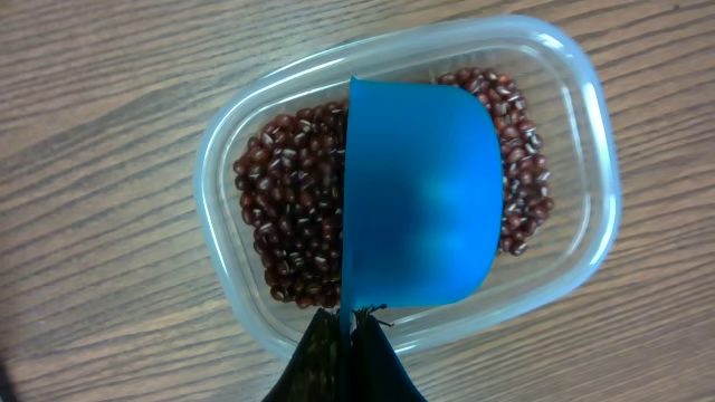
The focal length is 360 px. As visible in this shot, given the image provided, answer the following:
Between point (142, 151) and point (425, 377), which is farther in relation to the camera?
point (425, 377)

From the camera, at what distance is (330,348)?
7.1cm

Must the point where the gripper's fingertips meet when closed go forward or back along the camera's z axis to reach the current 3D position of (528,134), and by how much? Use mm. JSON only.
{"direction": "forward", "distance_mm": 72}

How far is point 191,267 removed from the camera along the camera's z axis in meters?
0.202

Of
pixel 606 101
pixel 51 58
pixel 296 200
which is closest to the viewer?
pixel 296 200

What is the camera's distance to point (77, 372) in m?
0.202

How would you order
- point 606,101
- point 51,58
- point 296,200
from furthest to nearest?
1. point 606,101
2. point 51,58
3. point 296,200

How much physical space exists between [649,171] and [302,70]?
220mm

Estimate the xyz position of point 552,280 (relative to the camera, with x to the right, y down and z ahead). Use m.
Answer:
(0.124, 0.051, 0.226)

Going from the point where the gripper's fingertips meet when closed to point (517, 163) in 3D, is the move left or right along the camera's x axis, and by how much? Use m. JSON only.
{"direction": "right", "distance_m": 0.077}

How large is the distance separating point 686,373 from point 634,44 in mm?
220

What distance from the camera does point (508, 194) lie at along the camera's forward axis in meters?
0.172

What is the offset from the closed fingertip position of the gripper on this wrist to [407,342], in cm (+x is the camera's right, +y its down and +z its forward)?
(3.2, 5.2, 12.6)

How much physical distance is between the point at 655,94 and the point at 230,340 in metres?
0.293

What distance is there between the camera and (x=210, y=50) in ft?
0.625

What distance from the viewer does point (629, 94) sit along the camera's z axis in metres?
0.216

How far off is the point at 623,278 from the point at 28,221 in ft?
1.151

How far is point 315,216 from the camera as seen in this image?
160 mm

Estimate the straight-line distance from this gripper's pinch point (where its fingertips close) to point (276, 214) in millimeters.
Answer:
75

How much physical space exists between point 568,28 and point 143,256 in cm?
27.3

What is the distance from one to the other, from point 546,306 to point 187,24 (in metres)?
0.266

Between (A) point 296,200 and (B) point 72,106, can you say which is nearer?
(A) point 296,200

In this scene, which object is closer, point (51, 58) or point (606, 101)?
point (51, 58)

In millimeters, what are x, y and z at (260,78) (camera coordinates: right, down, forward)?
(-50, -65, 194)

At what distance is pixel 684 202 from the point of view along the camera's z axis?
22.8 cm

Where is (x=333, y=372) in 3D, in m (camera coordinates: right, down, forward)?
(-0.004, 0.030, 0.063)

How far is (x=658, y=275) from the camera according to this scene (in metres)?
0.233
